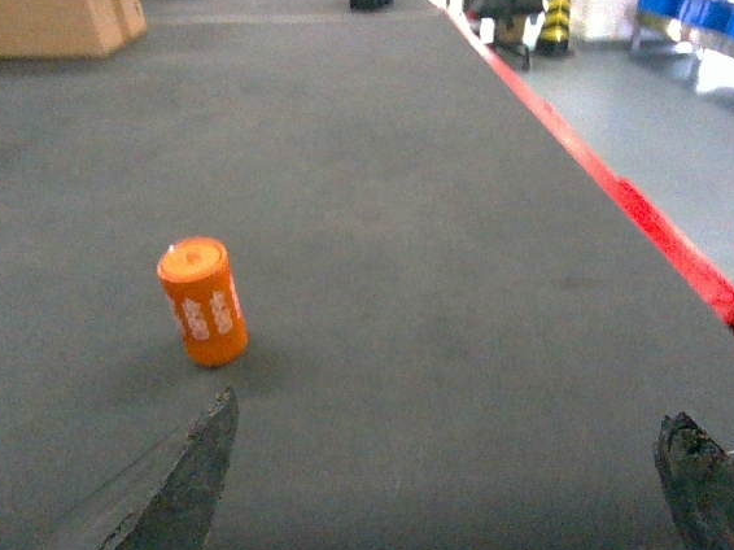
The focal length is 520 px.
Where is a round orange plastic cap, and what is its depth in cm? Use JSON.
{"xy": [195, 258], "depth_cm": 33.4}
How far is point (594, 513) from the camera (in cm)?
29.3
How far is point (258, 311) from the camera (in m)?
0.416
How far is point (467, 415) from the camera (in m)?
0.339
